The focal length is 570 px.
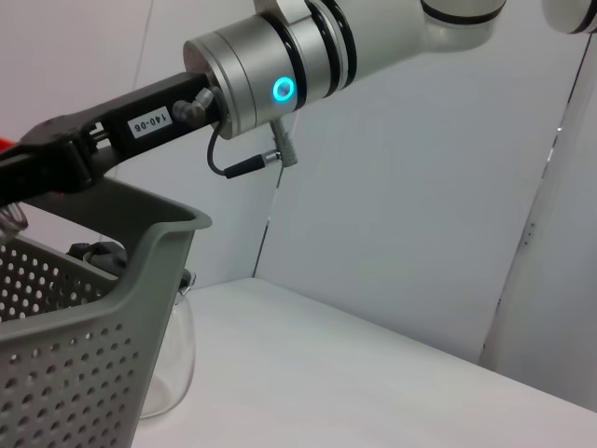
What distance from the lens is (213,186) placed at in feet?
2.60

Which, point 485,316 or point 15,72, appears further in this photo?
point 485,316

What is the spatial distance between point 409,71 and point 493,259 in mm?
317

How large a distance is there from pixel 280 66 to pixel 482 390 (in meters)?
0.61

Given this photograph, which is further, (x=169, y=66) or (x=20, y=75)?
(x=169, y=66)

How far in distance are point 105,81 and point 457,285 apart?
1.945 feet

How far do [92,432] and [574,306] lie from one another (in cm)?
75.0

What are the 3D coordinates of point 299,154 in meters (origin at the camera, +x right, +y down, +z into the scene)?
(0.012, -0.124, 0.958)

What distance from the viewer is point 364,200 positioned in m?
0.93

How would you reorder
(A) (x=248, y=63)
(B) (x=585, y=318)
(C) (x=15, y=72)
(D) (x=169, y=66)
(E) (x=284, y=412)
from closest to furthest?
(A) (x=248, y=63) → (C) (x=15, y=72) → (E) (x=284, y=412) → (D) (x=169, y=66) → (B) (x=585, y=318)

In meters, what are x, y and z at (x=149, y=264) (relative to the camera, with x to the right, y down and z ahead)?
(-0.069, 0.018, 0.275)

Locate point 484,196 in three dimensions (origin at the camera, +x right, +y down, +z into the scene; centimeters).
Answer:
(29.0, -4.7, 86.5)

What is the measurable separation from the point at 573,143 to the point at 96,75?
2.137ft

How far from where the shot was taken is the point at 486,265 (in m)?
0.87

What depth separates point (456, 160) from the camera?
875 millimetres

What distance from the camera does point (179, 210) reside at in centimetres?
35.1

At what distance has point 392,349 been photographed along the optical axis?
0.82 meters

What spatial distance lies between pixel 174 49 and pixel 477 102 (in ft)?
1.53

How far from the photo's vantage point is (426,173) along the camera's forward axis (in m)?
0.89

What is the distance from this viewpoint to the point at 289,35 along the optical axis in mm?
296

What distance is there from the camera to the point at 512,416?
2.282 ft

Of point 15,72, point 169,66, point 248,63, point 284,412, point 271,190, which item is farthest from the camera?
point 271,190

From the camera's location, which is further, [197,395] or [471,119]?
[471,119]
